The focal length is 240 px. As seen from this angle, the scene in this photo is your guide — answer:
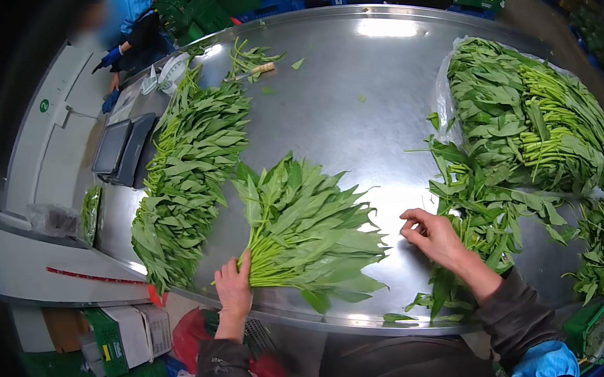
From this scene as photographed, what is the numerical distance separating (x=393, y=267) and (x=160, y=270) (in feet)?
2.136

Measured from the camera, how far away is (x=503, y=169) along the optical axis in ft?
1.205

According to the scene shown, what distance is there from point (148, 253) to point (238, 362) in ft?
1.419

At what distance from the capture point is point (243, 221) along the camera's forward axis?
1.947 ft

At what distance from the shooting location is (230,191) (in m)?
0.634

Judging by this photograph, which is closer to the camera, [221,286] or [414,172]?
[221,286]

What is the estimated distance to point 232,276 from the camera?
468 millimetres

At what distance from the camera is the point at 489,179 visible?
0.390m

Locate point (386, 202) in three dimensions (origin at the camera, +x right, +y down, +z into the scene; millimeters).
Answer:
(189, 30, 507)

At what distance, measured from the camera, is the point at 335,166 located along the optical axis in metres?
0.572

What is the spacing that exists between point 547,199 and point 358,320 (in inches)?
23.95

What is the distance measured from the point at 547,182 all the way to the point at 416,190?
1.240 feet

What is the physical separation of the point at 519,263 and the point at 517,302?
304 mm

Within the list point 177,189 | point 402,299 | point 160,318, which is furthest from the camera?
point 160,318

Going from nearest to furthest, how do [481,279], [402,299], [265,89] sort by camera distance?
[481,279], [402,299], [265,89]

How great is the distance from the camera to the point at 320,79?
2.233ft

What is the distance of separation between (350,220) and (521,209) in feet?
1.498

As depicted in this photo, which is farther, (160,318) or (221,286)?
(160,318)

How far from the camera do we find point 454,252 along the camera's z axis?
301 millimetres

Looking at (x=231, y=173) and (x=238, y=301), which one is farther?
(x=231, y=173)

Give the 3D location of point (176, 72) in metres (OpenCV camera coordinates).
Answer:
(-0.622, -0.552, 0.911)

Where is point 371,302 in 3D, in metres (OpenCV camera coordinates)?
(0.146, 0.251, 0.459)

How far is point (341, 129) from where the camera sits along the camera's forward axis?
0.601m
